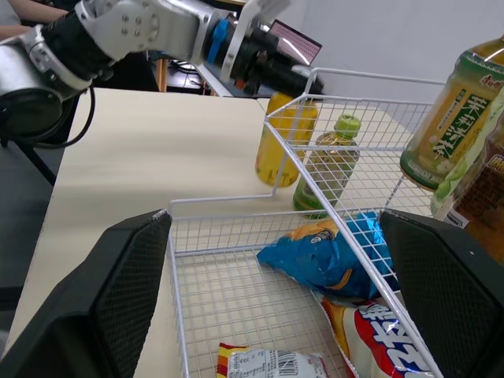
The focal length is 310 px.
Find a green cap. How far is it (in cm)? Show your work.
Position in the image: (347, 126)
Opposite edges: (336, 122), (358, 131)
Size in the image = √((358 - 336)² + (131 - 122)²) = 24 px
Real size ≈ 2.8 cm
Distance from the camera = focal length · real size / size in the image = 310 · 2.8 / 24 = 36.2 cm
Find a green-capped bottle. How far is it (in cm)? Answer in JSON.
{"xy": [329, 167], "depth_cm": 38.2}
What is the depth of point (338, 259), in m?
0.255
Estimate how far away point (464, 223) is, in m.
0.155
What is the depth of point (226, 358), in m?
0.258
